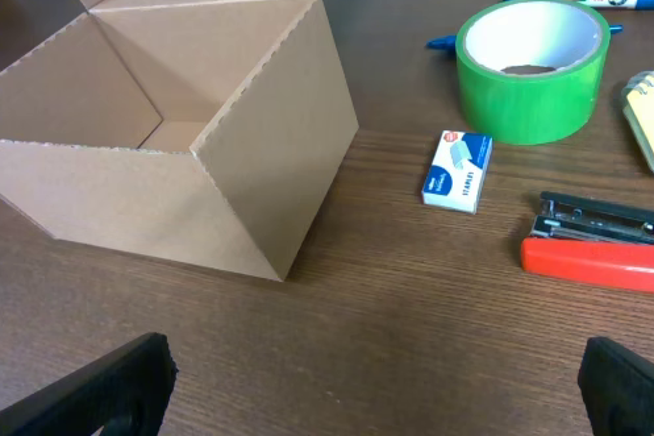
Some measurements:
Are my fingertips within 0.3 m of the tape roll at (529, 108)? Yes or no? yes
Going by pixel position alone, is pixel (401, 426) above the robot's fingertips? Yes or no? No.
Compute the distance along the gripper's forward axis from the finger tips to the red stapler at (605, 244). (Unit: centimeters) I'd say 10.2 cm.
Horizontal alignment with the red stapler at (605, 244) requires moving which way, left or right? Right, judging by the image.
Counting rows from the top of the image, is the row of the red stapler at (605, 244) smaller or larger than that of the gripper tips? The row number is smaller for the red stapler at (605, 244).
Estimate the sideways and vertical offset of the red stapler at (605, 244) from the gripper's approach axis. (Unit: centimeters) The gripper should go 10.7 cm right and 3.2 cm down.
